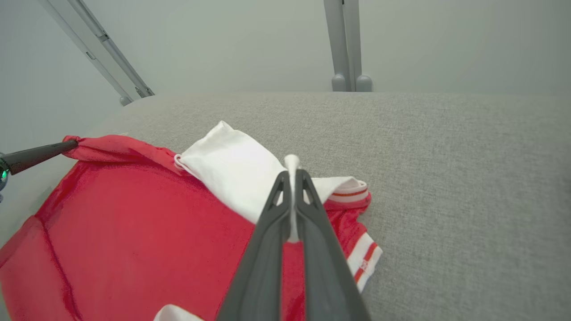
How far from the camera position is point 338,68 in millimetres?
580

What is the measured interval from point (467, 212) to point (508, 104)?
5.97 inches

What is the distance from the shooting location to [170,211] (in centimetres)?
22.4

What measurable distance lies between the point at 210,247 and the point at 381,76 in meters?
0.538

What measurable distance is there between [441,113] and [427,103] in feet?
0.081

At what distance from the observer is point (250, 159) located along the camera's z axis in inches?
5.89

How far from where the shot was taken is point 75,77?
2.921 ft

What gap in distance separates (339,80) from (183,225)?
1.759 ft

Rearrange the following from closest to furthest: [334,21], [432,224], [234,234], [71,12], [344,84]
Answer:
[432,224] < [234,234] < [334,21] < [344,84] < [71,12]

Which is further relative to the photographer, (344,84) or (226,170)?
(344,84)

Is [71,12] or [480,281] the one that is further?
[71,12]

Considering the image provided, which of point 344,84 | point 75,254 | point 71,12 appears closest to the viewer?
point 75,254

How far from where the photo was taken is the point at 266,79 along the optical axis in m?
0.720

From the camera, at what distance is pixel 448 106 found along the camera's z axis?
0.768 ft

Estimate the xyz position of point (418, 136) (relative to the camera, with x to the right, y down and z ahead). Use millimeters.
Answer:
(129, -22, 209)

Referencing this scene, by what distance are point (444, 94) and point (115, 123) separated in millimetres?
599

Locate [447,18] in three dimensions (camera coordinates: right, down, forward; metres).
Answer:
(0.301, -0.262, 0.391)

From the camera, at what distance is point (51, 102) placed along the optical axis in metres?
0.839

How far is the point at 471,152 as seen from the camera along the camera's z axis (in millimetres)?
180

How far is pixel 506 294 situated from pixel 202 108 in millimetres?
417

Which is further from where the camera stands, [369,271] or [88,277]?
[88,277]

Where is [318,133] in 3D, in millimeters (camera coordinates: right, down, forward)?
(38, -30, 250)

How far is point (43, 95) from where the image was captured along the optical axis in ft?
2.694
